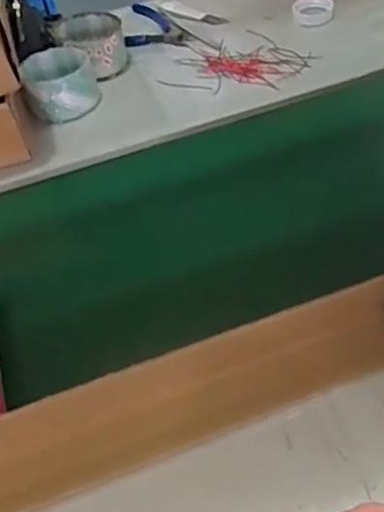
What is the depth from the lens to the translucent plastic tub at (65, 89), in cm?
73.6
